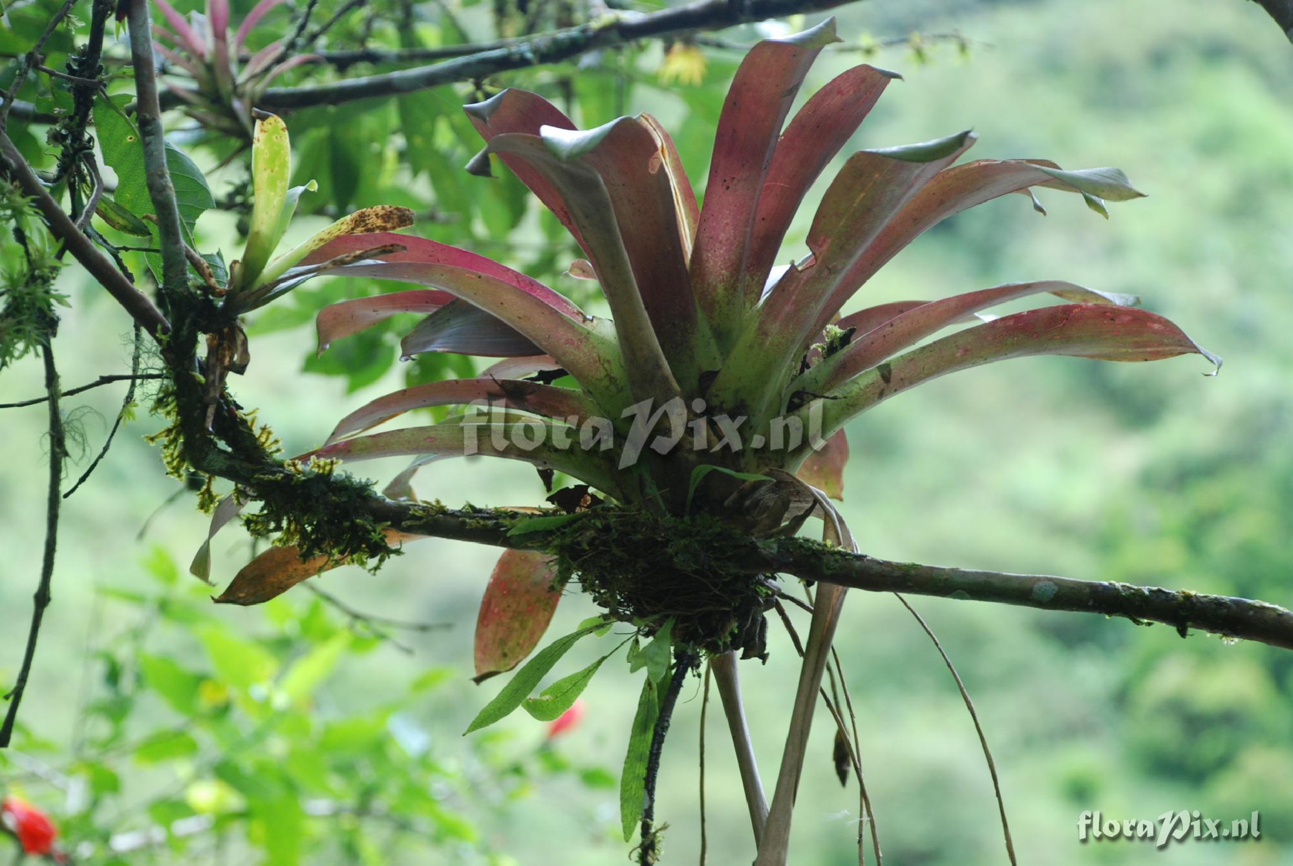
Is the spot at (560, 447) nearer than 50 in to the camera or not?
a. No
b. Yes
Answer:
b. Yes
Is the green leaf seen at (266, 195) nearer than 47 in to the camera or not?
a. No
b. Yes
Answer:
b. Yes
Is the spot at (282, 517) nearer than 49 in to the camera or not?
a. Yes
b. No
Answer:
a. Yes
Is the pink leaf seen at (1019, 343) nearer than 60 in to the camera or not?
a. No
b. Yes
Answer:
b. Yes
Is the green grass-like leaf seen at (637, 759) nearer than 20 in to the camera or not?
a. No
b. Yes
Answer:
a. No
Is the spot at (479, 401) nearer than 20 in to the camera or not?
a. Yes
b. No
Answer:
b. No
